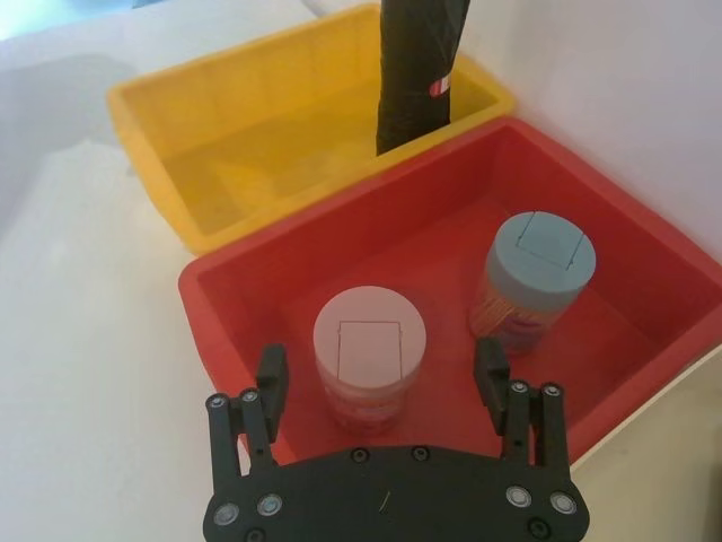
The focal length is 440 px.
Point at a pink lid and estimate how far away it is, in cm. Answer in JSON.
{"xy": [369, 332], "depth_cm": 19.2}
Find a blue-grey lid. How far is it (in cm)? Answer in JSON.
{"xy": [543, 259], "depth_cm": 21.3}
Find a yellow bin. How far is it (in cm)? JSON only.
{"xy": [239, 136], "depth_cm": 38.6}
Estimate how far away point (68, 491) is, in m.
0.238
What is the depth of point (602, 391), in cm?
25.6
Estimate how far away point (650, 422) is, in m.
0.242
